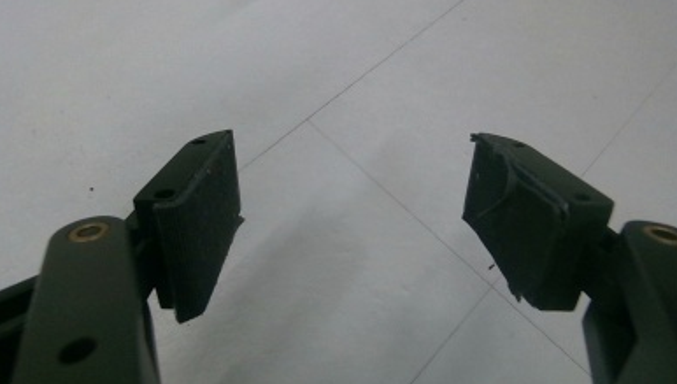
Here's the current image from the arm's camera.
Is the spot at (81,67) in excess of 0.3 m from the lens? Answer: nope
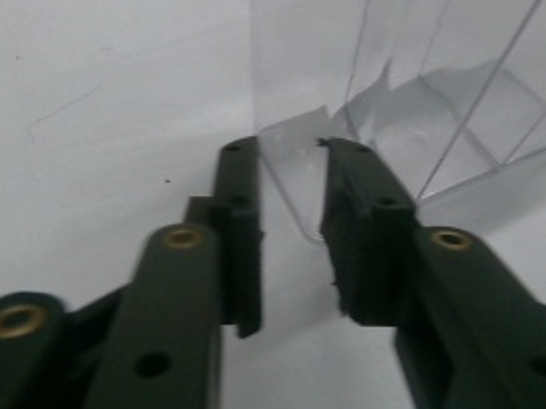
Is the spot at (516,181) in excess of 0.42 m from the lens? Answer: nope
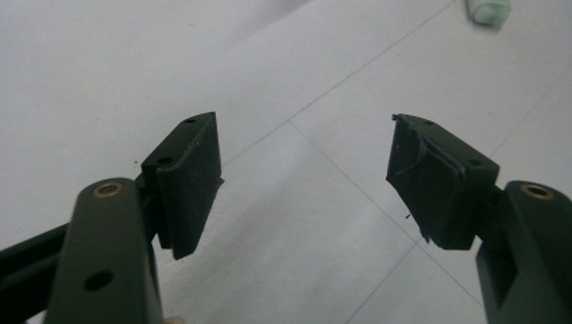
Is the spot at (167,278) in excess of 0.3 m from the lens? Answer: nope
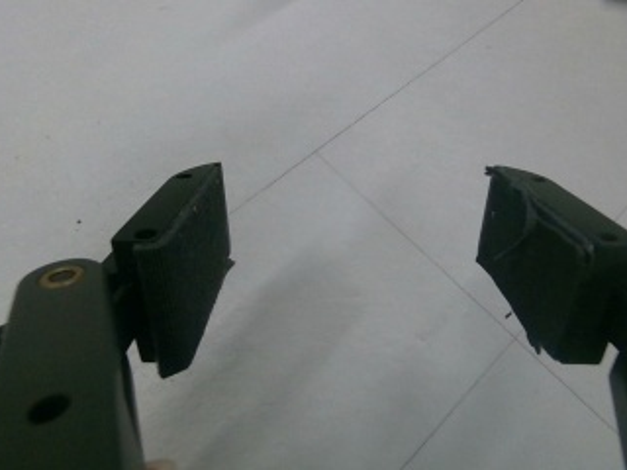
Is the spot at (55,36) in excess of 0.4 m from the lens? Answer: nope
